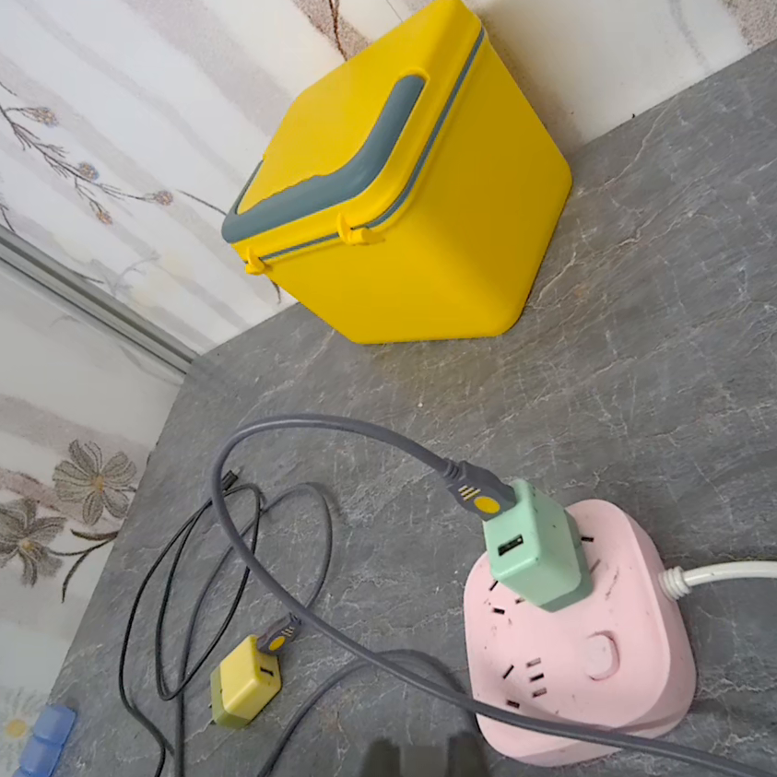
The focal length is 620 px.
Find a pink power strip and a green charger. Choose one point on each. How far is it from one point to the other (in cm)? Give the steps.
Pink power strip: at (594, 664), depth ~ 25.4 cm
Green charger: at (533, 548), depth ~ 25.0 cm
Difference across the image ~ 5.2 cm
Depth difference = 25.4 - 25.0 = 0.4 cm
Distance = sqrt(difference across the image**2 + depth difference**2) = sqrt(5.2**2 + 0.4**2) = 5.2 cm
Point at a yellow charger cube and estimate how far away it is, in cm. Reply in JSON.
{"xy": [244, 679], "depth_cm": 42.6}
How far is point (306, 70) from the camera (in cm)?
53.9
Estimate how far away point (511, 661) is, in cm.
28.7
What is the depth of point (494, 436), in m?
0.404
